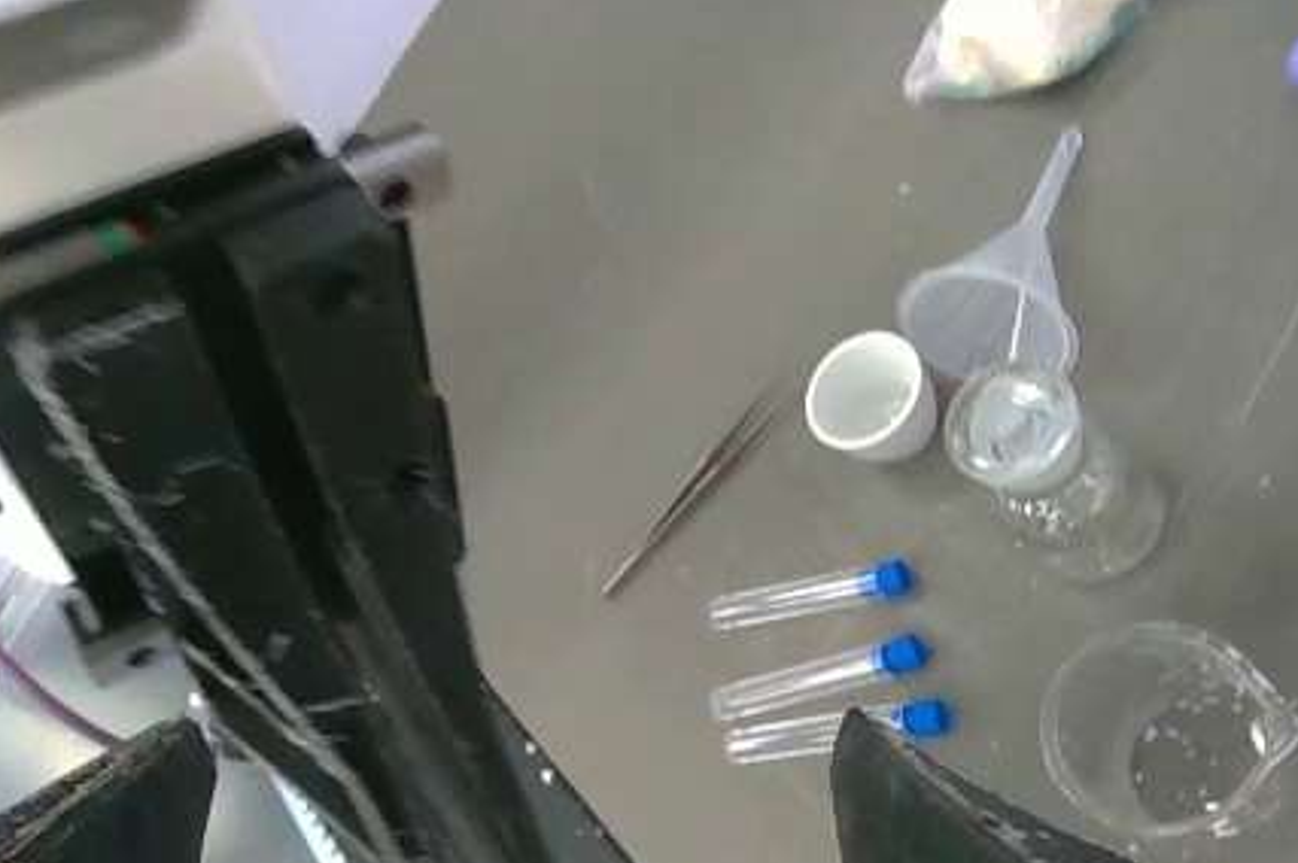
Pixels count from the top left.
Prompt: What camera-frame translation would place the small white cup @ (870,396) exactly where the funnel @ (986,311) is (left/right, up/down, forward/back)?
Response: right: 35 mm; up: 27 mm; back: 23 mm

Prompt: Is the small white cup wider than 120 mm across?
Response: no

